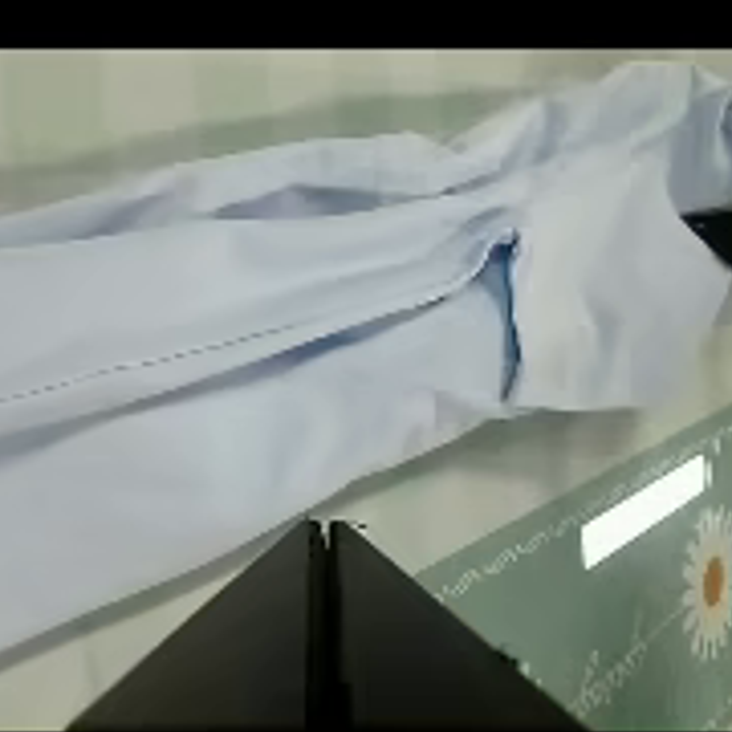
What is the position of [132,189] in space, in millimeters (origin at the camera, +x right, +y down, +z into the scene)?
(-82, -62, 344)

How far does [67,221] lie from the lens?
0.323 m

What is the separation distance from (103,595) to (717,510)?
0.568 metres

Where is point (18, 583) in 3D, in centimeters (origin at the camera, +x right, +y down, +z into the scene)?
(-11.4, 7.1, 31.5)

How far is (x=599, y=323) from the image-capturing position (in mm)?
583

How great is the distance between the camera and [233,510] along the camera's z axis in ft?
1.237

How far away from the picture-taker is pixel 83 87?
33.1 centimetres

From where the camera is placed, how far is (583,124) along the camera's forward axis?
57.0cm

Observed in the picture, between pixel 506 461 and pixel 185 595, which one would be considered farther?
pixel 506 461

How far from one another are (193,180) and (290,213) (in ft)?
0.160

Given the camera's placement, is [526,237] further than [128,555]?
Yes

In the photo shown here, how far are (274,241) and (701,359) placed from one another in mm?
457

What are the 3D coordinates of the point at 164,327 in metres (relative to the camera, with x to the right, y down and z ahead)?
(-0.071, -0.014, 0.342)

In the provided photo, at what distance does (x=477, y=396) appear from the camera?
1.640ft

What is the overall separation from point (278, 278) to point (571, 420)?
0.265 metres

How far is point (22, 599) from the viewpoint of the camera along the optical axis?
0.316 metres

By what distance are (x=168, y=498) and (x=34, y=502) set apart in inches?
2.07

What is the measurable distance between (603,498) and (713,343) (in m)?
0.196

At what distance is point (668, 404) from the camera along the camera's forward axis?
69.3 centimetres

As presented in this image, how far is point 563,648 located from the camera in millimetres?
586

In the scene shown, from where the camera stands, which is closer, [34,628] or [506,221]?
[34,628]
